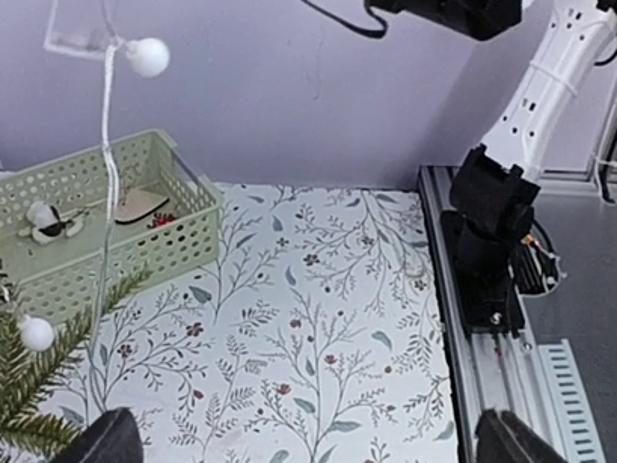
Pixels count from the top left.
Prompt: Guess how far the spot at pixel 459,266 is from the lens.
Response: Measured from the camera, the spot at pixel 459,266 is 575 mm away.

Prompt: Compare the spot at pixel 52,211 with the spot at pixel 174,460: which one is closer to the camera?
Response: Of the two, the spot at pixel 52,211 and the spot at pixel 174,460, the one nearest the camera is the spot at pixel 174,460.

Prompt: the depth at the spot at pixel 391,17?
Response: The camera is separated from the spot at pixel 391,17 by 611 mm.

Prompt: hey which is further back, the spot at pixel 528,323 or the spot at pixel 349,260
Response: Of the spot at pixel 528,323 and the spot at pixel 349,260, the camera is farther from the spot at pixel 349,260.

Prompt: How far back from the lens is the spot at pixel 156,177?
Response: The scene depth at the spot at pixel 156,177 is 691 mm.

Prompt: Based on this photo, what's the distance between the spot at pixel 156,177 and the spot at pixel 391,17?
Response: distance from the spot at pixel 156,177 to the spot at pixel 391,17 is roughly 384 mm

